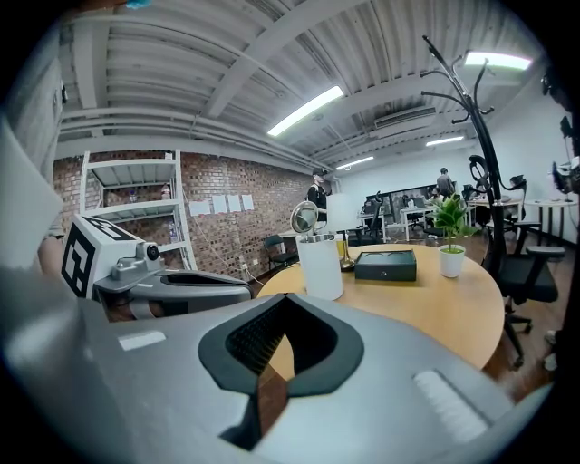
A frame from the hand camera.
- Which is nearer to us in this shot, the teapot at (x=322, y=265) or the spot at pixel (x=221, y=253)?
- The teapot at (x=322, y=265) is nearer the lens.
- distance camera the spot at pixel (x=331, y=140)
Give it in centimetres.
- Close to 332.2 cm.
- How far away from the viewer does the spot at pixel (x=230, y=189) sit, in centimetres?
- 228.5 cm, roughly.
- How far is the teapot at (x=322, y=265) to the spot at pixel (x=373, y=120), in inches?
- Close to 149.8 in.
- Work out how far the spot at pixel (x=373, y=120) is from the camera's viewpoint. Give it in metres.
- I'd estimate 2.425 m.
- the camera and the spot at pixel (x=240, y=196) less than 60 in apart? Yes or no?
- No
